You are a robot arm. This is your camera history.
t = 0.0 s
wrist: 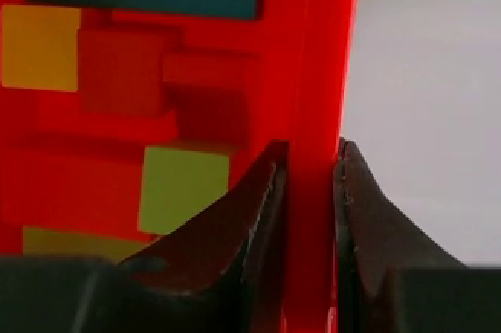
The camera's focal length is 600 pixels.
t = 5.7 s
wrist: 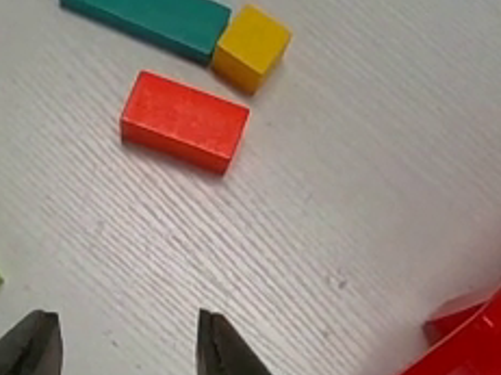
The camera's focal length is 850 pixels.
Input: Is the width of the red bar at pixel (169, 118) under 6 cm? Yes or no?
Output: Yes
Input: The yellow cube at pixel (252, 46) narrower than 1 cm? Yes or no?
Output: No
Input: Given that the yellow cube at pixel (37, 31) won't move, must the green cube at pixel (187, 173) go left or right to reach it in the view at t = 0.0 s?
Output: left
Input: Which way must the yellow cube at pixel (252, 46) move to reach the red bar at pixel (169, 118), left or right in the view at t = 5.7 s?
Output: left
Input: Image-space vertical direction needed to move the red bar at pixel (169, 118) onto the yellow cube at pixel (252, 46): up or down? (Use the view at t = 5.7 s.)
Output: up
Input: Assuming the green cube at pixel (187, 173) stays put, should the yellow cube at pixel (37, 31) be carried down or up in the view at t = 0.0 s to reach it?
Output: down
